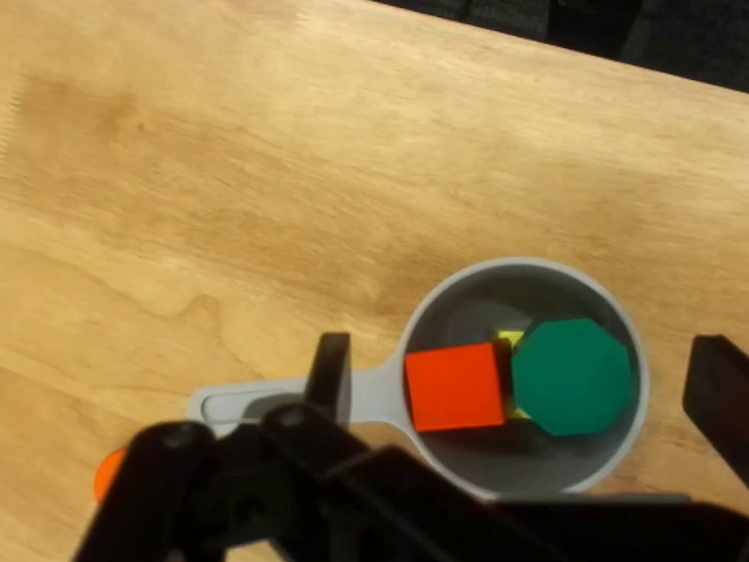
Relative to the green block at (572, 377), is the red-orange block at (453, 387) on the left or the right in the image?
Answer:
Left
Is a gripper opening of 1.3 centimeters wide enough to fit around the red-orange block at (453, 387)? Return a boolean.
Answer:
False
